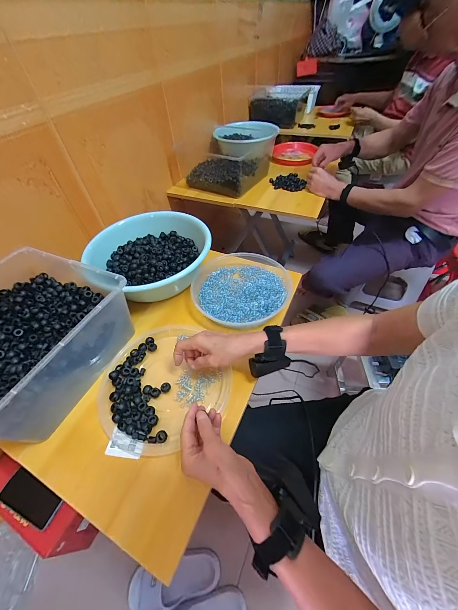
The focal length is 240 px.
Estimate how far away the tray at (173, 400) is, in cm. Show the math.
Edge pixels: (98, 394), (229, 394)
True size ≈ 24.5 cm
Apparent size = 229 - 98 = 131 px
Distance = focal length · true size / apparent size = 240 · 24.5 / 131 = 44.9 cm
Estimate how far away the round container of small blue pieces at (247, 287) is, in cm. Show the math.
Edge pixels: (190, 291), (292, 291)
True size ≈ 25.0 cm
Apparent size = 292 - 190 = 102 px
Distance = focal length · true size / apparent size = 240 · 25.0 / 102 = 58.8 cm
